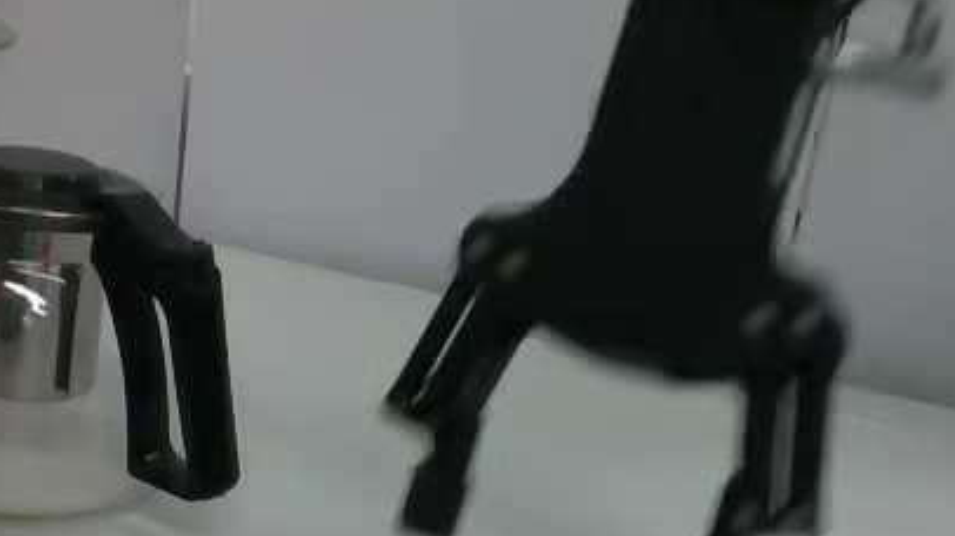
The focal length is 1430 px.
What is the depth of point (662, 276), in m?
0.33
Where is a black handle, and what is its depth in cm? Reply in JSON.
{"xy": [147, 264], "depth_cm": 47.9}
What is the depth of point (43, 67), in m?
0.76
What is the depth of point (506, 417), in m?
0.70
